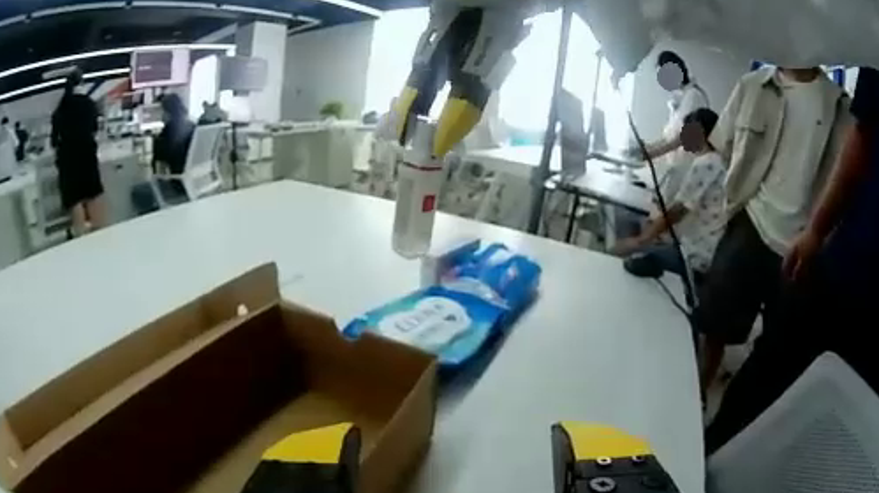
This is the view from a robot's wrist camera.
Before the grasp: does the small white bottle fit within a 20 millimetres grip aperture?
no
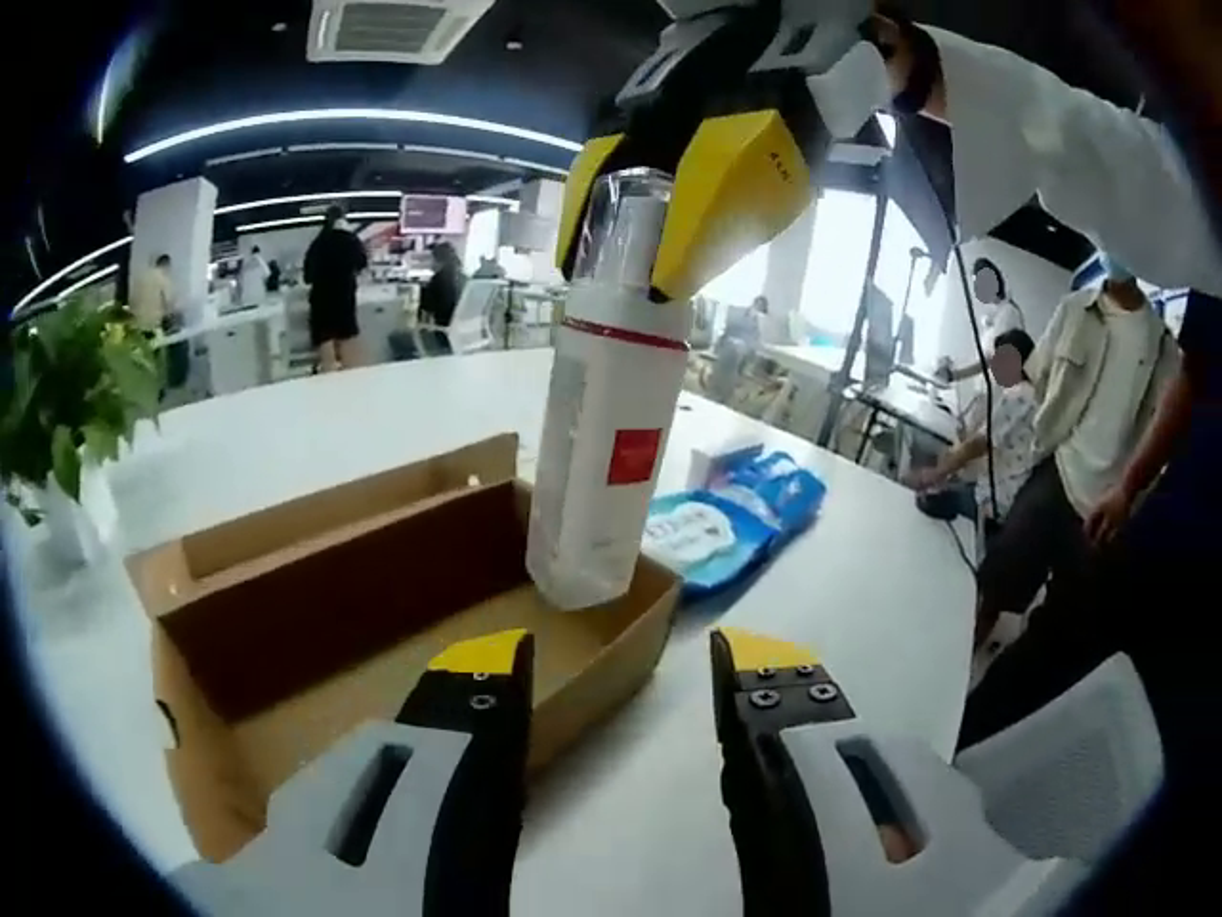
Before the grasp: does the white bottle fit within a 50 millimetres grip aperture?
yes
